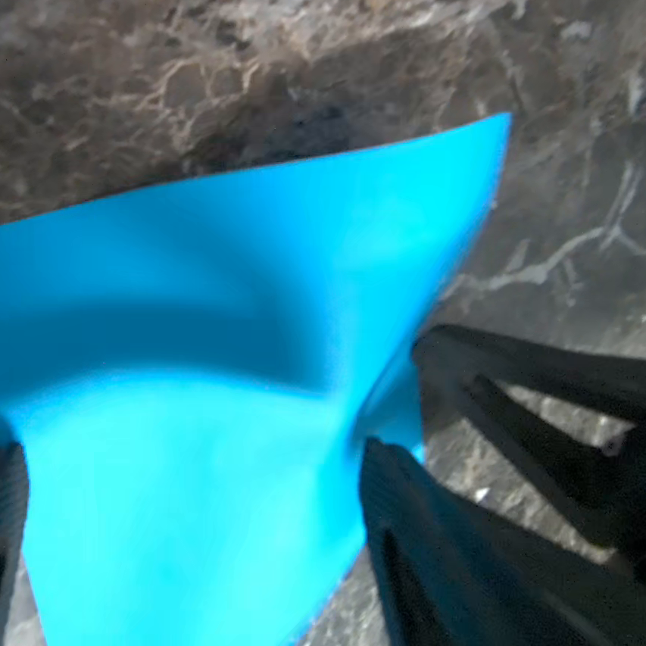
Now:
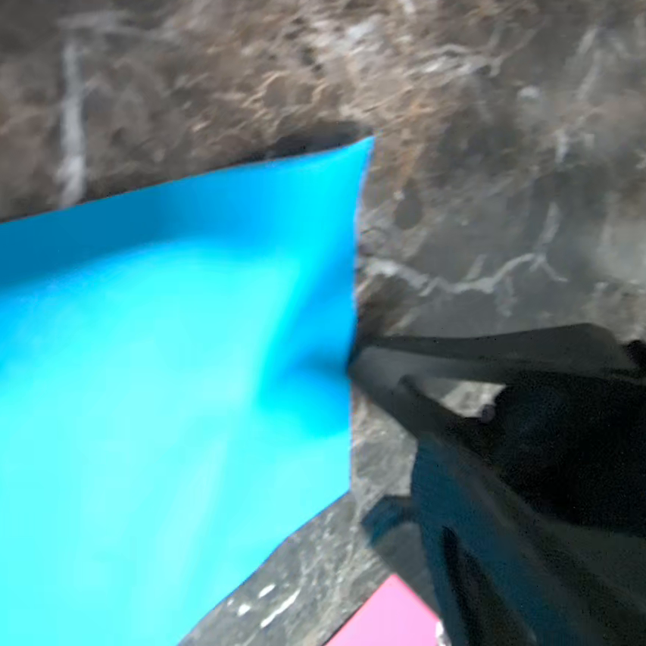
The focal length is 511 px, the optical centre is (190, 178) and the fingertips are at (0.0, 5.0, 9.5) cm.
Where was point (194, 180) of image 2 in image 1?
[74, 210]
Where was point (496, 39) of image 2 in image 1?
out of view
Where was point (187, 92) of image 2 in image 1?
[48, 105]
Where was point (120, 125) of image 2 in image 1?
out of view
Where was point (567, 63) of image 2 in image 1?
out of view
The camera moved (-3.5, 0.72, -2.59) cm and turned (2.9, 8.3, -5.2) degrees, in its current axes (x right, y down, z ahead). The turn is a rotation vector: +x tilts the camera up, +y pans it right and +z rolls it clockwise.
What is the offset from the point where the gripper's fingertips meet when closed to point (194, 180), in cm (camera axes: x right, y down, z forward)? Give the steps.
In image 1: (74, 210)
Lens distortion: small
With the camera's turn undone = (74, 210) rotated by (-2.9, -8.3, 5.2) degrees = (-11, 223)
Disparity in x = -11 - 194 = -205 px
Pixels from centre = -11 - 190 = -201 px
Depth = (focal length * move right - pixels from centre * move ahead) / disparity = (511 * (-3.5) - (-201) * (-2.59)) / (-205) = (-1788.5 - 520.59) / (-205) = -2309.09 / (-205) = 11.3 cm
Right of the camera = (x - centre x) * depth / focal length = (194 - 190) * 11.3 / 511 = 0.1 cm
Down from the camera = (y - centre y) * depth / focal length = (180 - 178) * 11.3 / 511 = 0.0 cm
Offset = (right, down, depth) - fingertips = (0.1, 0.0, 11.3) - (0.0, 5.0, 9.5) = (0.1, -5.0, 1.8) cm
Is that point where the fingertips would close? no
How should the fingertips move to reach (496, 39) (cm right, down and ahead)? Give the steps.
In image 1: out of view, so can't triangulate
Depth: about 17.8 cm
Right of the camera: about 10.7 cm
Down from the camera: about -4.6 cm
Offset = (right, down, depth) - fingertips = (10.7, -4.6, 17.8) - (0.0, 5.0, 9.5) = (10.7, -9.6, 8.3) cm
Is that point where the fingertips would close? no
